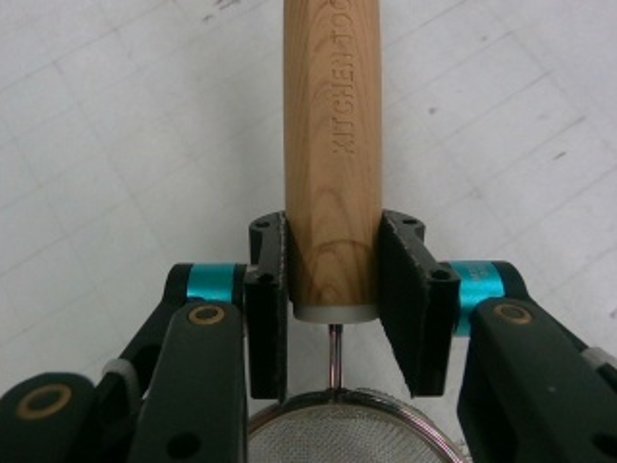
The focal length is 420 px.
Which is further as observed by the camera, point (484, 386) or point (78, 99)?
point (78, 99)

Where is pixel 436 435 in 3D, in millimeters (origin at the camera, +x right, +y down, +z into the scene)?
(26, 42, 87)

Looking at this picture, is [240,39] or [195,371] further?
[240,39]

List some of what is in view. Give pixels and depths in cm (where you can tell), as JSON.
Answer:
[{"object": "handle", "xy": [334, 145], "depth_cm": 8.9}, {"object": "wire mesh bowl", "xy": [342, 436]}]

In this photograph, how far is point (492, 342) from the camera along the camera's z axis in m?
0.063

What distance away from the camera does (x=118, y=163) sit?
13.5cm

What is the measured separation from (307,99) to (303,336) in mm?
67

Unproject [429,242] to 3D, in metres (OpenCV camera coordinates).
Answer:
(0.037, 0.003, 0.133)

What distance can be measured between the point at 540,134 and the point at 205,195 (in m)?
0.113

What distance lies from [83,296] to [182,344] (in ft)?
0.271

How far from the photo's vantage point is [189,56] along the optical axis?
0.144 metres

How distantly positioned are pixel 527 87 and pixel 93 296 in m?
0.158

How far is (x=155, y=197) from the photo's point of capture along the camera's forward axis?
132mm

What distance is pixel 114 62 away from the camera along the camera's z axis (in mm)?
143

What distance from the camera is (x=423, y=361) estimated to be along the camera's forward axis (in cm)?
7.4

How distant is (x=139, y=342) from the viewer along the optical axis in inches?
2.71

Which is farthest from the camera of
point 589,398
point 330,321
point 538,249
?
point 538,249

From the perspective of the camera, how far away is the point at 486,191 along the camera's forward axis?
0.137 metres
